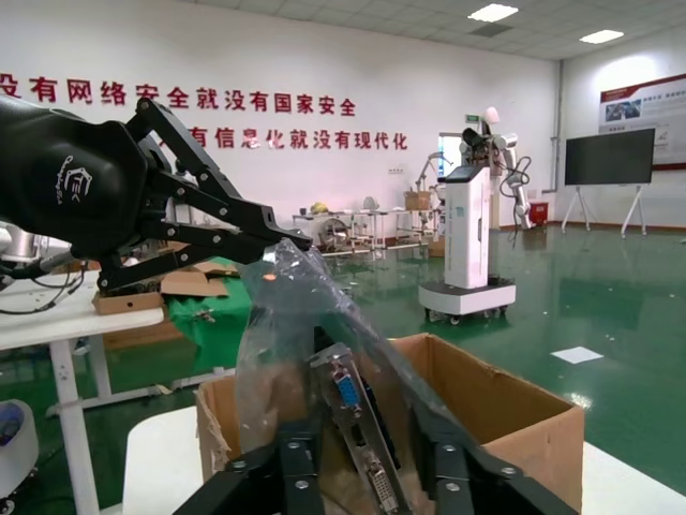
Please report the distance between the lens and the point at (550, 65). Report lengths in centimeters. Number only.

756.7

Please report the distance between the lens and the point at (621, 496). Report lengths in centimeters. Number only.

48.8

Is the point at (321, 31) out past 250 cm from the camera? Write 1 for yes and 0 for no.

1

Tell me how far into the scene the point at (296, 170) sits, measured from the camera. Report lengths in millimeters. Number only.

6055

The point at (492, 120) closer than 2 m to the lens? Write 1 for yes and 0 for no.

0

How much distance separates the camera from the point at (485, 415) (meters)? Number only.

0.498

